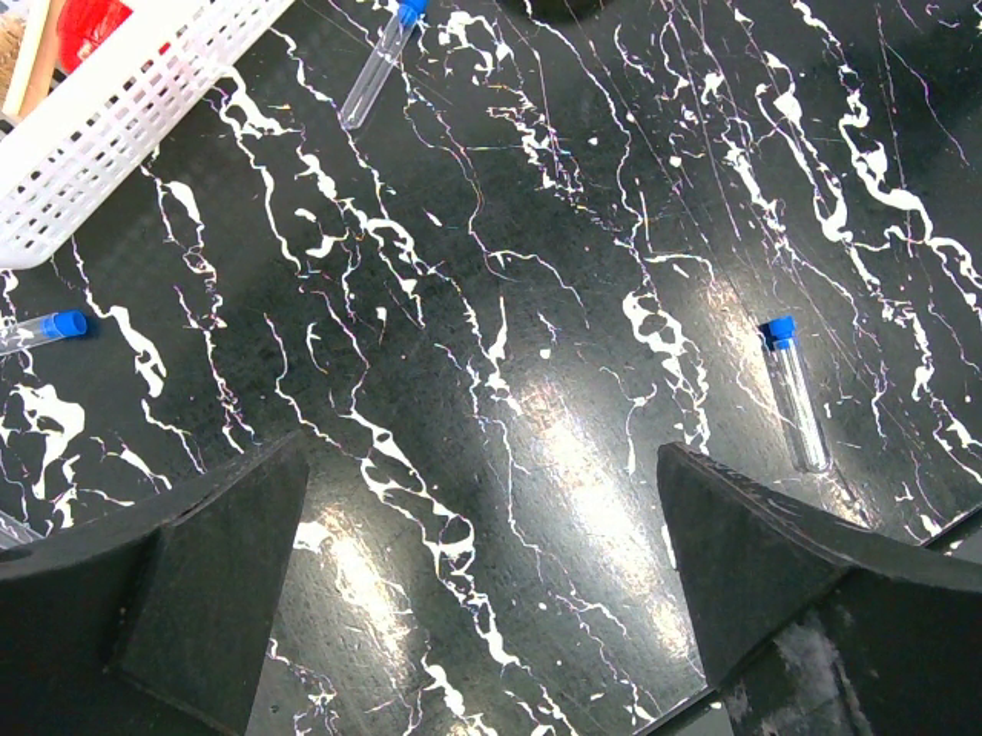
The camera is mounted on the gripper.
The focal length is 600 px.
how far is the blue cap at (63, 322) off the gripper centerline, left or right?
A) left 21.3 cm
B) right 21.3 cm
A
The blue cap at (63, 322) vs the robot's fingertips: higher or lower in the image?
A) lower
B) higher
B
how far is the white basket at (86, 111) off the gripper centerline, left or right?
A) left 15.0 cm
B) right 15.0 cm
A
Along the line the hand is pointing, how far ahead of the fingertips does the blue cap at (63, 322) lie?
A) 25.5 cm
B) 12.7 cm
B
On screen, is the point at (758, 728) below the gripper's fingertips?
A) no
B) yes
B
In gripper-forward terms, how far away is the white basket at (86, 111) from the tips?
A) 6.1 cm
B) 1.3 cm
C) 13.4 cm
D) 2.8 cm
C
